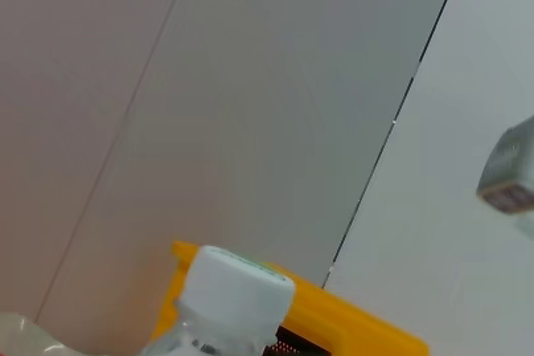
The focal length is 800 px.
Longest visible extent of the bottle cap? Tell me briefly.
At its longest, the bottle cap measures roughly 1.2in.
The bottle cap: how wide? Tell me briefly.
The span of the bottle cap from edge to edge is 0.8in.
